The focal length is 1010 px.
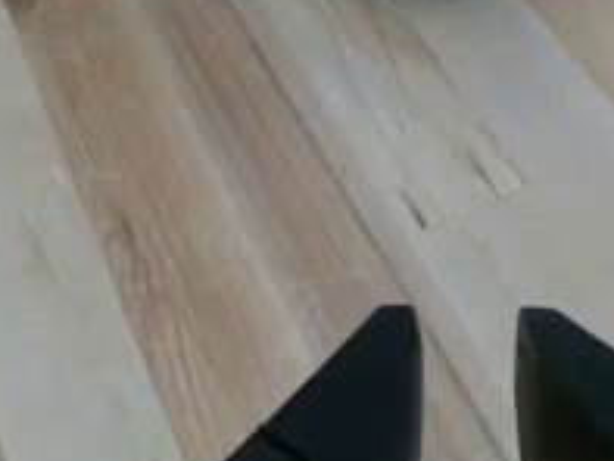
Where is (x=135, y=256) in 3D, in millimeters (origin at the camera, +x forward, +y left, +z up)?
(316, 52, -8)

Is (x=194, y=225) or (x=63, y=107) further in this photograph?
(x=63, y=107)

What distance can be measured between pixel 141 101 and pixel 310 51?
62mm

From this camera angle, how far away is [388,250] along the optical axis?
1.021 ft

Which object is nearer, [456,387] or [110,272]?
[456,387]

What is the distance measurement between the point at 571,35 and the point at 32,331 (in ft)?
0.686

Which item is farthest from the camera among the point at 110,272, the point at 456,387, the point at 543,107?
the point at 543,107

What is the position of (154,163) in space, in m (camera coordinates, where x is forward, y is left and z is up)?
(0.336, 0.050, 0.022)

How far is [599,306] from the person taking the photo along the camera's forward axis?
11.67 inches

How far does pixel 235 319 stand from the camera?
0.301 meters

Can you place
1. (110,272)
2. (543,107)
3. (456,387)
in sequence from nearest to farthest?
1. (456,387)
2. (110,272)
3. (543,107)

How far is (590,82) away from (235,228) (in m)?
0.134

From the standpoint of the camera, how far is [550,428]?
0.089m

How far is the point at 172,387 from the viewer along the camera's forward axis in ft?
0.953

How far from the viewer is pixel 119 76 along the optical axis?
0.358 m

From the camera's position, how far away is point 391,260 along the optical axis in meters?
0.310

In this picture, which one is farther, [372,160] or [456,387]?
[372,160]

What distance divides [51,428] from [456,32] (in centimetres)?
19.2

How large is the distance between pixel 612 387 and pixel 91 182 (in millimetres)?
268

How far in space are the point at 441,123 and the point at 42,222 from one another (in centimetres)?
13.4

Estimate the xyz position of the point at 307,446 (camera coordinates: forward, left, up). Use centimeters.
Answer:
(7.3, 0.0, -1.5)

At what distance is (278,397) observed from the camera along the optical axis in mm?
287

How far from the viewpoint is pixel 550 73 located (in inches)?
13.71
